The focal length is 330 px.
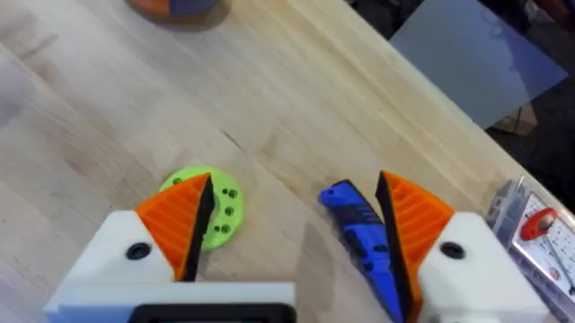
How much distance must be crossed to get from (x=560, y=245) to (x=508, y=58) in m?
1.09

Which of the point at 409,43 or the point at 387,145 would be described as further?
the point at 409,43

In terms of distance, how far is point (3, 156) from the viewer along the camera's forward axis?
0.31 meters

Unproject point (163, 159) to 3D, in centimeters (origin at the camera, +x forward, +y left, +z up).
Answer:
(35.9, 13.9, -0.3)

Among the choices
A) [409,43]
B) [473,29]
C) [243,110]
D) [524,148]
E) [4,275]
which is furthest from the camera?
[524,148]

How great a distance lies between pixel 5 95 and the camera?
12.79 inches

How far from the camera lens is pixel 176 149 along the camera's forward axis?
367 millimetres

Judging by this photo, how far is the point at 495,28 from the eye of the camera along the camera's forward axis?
4.076ft

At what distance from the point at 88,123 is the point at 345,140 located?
1.004 ft

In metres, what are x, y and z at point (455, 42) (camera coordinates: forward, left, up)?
(1.340, -0.669, 0.469)

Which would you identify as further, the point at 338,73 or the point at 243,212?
the point at 338,73

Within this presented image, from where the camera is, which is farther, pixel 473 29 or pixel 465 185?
pixel 473 29

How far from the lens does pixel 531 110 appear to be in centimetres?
200.4

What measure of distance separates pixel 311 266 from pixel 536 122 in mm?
2192

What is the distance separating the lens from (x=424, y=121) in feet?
1.69

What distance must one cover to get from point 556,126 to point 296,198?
8.317 feet

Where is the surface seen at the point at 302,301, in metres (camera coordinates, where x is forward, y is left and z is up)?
(0.363, -0.012, -0.161)

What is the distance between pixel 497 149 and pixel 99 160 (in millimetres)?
584

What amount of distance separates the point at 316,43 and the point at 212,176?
0.26 m

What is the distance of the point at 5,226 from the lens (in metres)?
0.29

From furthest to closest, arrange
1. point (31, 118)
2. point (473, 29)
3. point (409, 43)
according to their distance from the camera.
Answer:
point (409, 43), point (473, 29), point (31, 118)

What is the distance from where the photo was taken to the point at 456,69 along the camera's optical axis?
1.42 metres

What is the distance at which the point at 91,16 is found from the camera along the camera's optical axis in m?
0.38
